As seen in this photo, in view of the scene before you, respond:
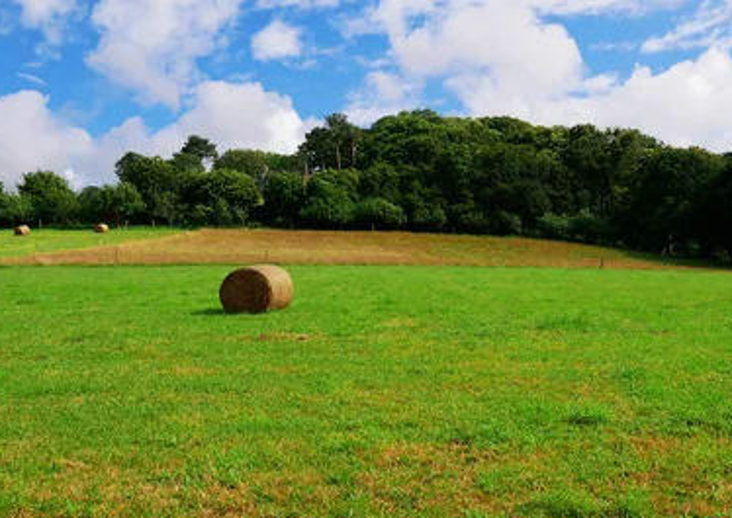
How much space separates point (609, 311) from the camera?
20084 millimetres

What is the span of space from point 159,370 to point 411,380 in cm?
492

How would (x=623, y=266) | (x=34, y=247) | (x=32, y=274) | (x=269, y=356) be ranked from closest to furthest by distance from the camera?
(x=269, y=356) < (x=32, y=274) < (x=623, y=266) < (x=34, y=247)

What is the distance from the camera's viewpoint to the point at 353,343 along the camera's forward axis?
15349 mm

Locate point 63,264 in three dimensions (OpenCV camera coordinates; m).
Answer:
(-22.40, 0.38, 50.82)

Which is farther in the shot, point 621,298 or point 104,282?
point 104,282

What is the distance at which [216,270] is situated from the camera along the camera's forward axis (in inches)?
1760

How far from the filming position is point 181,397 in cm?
1082

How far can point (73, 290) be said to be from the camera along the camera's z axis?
2962 cm

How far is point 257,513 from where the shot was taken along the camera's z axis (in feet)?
21.4

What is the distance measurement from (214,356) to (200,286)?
18.0 metres

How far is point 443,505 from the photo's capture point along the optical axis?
652 centimetres

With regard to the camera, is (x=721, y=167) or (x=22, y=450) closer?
(x=22, y=450)

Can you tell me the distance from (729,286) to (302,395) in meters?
26.9

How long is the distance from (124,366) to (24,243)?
70.1m

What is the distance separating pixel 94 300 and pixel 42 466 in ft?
60.8

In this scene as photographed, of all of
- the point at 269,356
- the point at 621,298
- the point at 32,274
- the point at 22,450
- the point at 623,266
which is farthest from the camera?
the point at 623,266

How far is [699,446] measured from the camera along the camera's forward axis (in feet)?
25.5

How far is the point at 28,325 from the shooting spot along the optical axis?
19101 millimetres

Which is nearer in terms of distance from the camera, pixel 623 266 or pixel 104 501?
pixel 104 501

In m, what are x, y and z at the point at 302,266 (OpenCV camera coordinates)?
(-4.75, 0.58, 50.62)

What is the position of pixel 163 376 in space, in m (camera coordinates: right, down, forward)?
(-3.66, 2.13, 12.40)

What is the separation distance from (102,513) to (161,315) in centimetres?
1461
